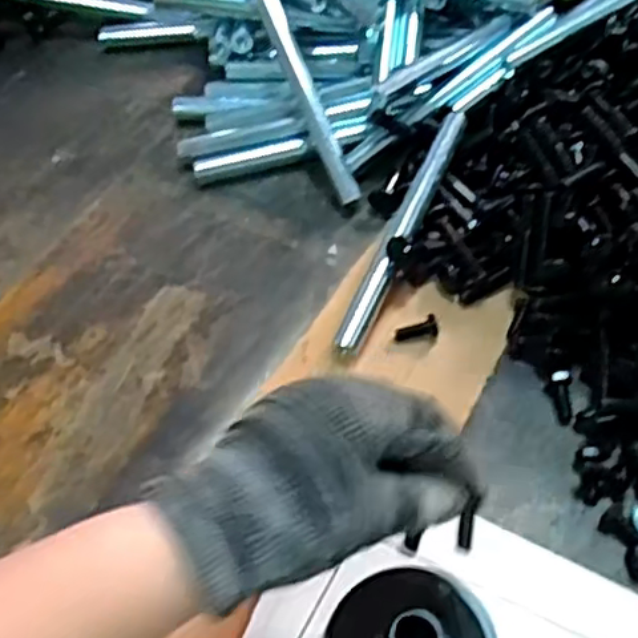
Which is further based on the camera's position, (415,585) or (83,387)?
(83,387)

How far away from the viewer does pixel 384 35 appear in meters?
0.549

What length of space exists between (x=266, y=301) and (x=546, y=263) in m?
0.163

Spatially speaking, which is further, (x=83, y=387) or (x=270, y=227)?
(x=270, y=227)

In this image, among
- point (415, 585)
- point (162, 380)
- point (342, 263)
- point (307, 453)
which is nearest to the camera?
point (307, 453)

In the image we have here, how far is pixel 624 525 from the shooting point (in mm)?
377

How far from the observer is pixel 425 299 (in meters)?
0.474

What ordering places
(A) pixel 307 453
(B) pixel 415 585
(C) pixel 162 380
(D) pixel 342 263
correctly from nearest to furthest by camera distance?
(A) pixel 307 453 < (B) pixel 415 585 < (C) pixel 162 380 < (D) pixel 342 263

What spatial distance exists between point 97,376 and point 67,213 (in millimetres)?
138

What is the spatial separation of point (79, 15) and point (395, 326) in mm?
420

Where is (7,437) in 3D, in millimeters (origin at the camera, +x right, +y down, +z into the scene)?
(-166, 63, 429)

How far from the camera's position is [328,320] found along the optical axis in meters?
0.463

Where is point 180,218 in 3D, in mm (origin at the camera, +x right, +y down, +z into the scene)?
(-89, -64, 525)

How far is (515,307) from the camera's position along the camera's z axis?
1.523ft

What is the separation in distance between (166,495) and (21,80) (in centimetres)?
47.6

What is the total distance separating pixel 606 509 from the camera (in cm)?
38.3

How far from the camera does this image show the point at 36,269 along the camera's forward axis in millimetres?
507

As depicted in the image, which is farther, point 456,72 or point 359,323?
point 456,72

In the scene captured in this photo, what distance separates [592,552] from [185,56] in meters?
0.475

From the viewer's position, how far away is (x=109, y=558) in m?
0.246

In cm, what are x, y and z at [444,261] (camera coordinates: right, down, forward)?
(7.4, -3.4, 47.4)

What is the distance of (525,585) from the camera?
34.8 centimetres

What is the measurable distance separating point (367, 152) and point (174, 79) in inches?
7.23
